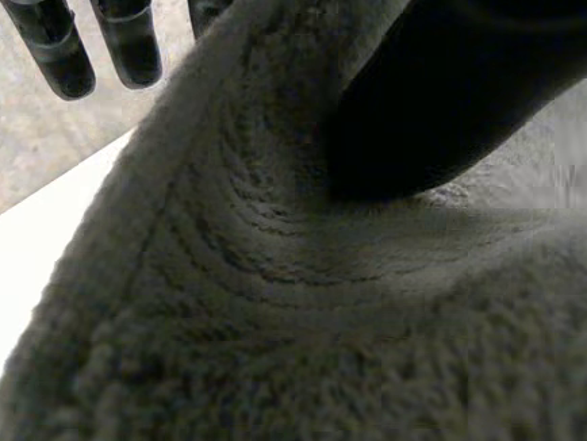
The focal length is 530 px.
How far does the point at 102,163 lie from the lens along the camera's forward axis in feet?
1.799

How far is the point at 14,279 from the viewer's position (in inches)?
14.40

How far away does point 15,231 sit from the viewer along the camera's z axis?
1.515 feet

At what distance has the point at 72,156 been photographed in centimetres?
58.3

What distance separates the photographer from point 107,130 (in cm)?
60.8

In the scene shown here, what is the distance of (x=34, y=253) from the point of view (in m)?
0.393

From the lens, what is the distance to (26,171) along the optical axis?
0.552 metres

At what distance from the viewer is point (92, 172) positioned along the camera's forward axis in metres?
0.530

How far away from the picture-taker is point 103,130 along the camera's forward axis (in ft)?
1.986
